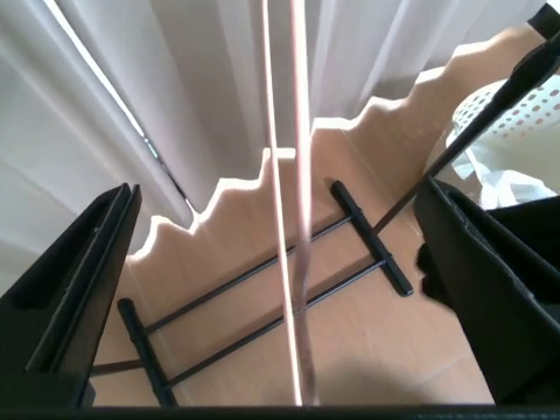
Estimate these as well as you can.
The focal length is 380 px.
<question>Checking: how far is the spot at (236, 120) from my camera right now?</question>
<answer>974 mm.</answer>
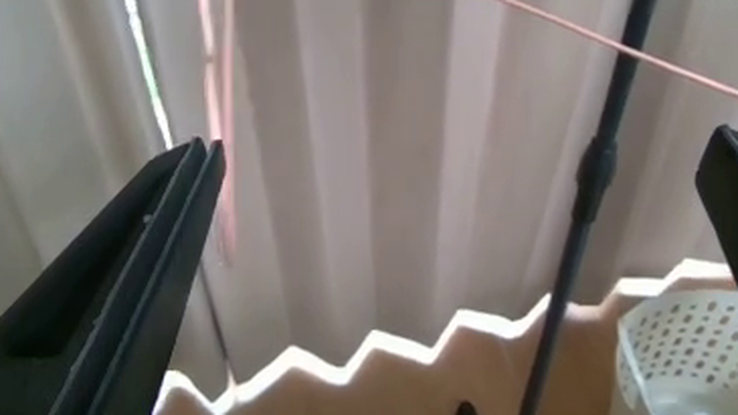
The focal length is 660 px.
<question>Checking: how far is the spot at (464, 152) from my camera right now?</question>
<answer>1135 mm.</answer>
